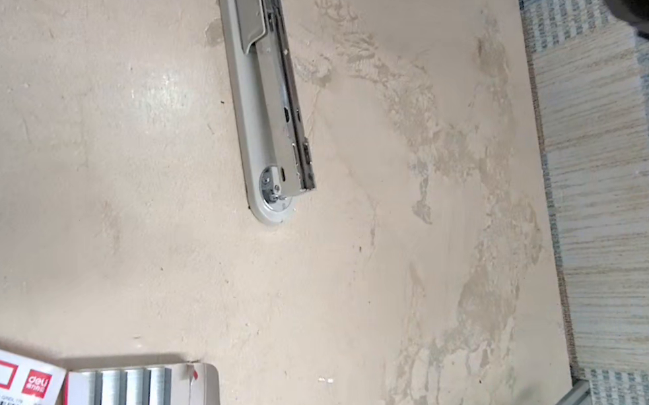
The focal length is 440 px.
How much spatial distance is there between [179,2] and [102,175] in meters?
0.12

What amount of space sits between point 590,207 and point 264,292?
1.900 ft

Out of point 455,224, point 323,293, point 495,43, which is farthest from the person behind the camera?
point 495,43

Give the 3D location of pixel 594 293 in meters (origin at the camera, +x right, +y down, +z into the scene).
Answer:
(0.361, 0.124, 0.706)

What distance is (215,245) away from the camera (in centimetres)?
26.2

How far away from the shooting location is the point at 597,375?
0.71 meters

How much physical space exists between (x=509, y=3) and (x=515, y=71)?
0.09 m

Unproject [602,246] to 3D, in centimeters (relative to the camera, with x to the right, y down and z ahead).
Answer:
(36.4, 6.2, 70.1)

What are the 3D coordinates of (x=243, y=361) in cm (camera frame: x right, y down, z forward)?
(-5.1, 9.2, 26.3)

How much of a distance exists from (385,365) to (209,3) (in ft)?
0.93

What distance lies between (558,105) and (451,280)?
1.272ft

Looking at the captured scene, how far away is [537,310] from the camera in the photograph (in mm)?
613

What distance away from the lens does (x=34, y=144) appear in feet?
0.63

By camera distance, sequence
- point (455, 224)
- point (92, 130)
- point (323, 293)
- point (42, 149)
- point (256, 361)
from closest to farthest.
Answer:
point (42, 149), point (92, 130), point (256, 361), point (323, 293), point (455, 224)

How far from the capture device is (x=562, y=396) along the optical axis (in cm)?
64.3

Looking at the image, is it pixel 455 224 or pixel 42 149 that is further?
pixel 455 224

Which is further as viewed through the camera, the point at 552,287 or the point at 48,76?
the point at 552,287

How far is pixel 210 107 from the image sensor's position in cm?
27.7

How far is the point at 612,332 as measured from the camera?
0.69 metres

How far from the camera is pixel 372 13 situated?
16.93 inches

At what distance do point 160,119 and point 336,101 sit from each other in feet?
0.53

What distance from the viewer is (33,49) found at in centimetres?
20.0

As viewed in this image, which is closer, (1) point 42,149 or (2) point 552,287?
(1) point 42,149
